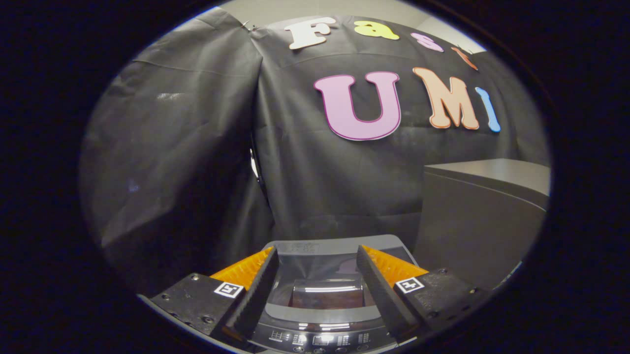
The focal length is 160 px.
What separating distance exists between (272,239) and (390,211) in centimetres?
42.9

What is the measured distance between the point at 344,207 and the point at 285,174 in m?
0.247

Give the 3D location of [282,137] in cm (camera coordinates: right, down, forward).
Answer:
(-12.7, -17.7, 51.6)

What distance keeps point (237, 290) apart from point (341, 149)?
1.720 ft

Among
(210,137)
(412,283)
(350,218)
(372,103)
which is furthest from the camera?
(350,218)

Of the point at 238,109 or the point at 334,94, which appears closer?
the point at 238,109

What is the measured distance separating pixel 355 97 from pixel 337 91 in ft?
0.219

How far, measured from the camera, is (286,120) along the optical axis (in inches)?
20.91

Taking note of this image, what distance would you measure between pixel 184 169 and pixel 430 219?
1.643ft

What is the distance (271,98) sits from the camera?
484mm

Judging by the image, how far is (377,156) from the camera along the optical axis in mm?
513

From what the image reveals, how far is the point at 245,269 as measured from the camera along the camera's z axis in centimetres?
9.5

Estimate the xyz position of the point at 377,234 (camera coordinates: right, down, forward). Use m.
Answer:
(0.225, 0.230, 0.575)

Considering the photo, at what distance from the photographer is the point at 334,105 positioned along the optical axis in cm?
49.7

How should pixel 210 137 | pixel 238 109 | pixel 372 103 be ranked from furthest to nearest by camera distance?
1. pixel 372 103
2. pixel 238 109
3. pixel 210 137

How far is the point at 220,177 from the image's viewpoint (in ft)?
1.100

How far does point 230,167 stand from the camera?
37.3 cm

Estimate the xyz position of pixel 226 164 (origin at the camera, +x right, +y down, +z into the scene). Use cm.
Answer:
(-23.5, -5.5, 35.4)

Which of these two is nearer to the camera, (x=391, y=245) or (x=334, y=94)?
(x=391, y=245)

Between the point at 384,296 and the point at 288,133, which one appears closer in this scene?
the point at 384,296

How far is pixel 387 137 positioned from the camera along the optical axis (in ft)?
1.599

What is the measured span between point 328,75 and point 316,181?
0.457 m

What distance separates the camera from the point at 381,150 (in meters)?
0.504
